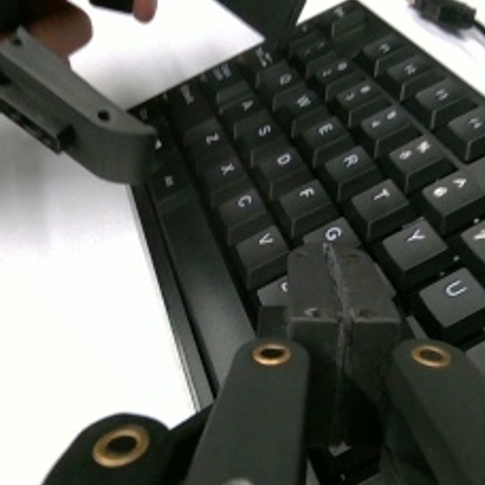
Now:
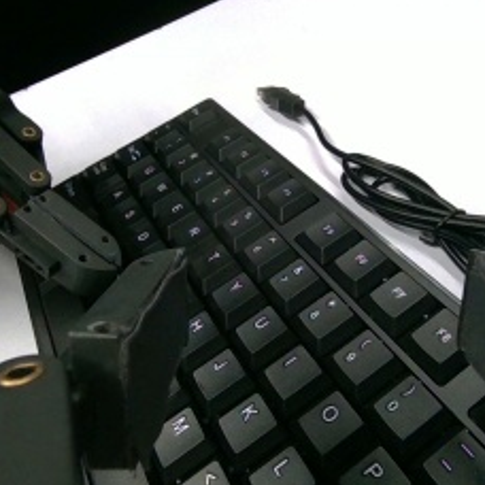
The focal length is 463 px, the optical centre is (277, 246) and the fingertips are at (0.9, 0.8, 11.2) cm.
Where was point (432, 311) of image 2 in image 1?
out of view
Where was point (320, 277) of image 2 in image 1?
out of view
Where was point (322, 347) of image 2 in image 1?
out of view
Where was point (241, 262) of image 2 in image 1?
[418, 206]
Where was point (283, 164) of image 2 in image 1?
[463, 87]
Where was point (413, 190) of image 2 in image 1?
out of view
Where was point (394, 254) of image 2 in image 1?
out of view
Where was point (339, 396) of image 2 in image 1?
out of view
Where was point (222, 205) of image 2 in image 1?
[385, 131]
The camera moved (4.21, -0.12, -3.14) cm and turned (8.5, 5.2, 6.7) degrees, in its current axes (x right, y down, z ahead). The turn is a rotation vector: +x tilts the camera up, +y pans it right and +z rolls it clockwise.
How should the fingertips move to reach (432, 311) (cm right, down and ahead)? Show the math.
In image 1: out of view, so can't triangulate
Depth by eye ≈ 14.1 cm
Right of the camera = (x - centre x) · depth / focal length = (432 - 277) · 14.1 / 463 = 4.7 cm
Down from the camera = (y - centre y) · depth / focal length = (311 - 246) · 14.1 / 463 = 2.0 cm
From the fingertips = (right, down, depth) - fingertips = (4.7, 2.0, 14.1) - (0.9, 0.8, 11.2) = (3.8, 1.2, 2.9) cm
If I closed now, would that point be between the fingertips? no
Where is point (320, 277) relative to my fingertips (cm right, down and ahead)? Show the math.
In image 1: out of view, so can't triangulate
Depth by eye ≈ 15.8 cm
Right of the camera = (x - centre x) · depth / focal length = (320 - 277) · 15.8 / 463 = 1.5 cm
Down from the camera = (y - centre y) · depth / focal length = (277 - 246) · 15.8 / 463 = 1.1 cm
From the fingertips = (right, down, depth) - fingertips = (1.5, 1.1, 15.8) - (0.9, 0.8, 11.2) = (0.6, 0.3, 4.6) cm
If I closed now, would that point be between the fingertips? no
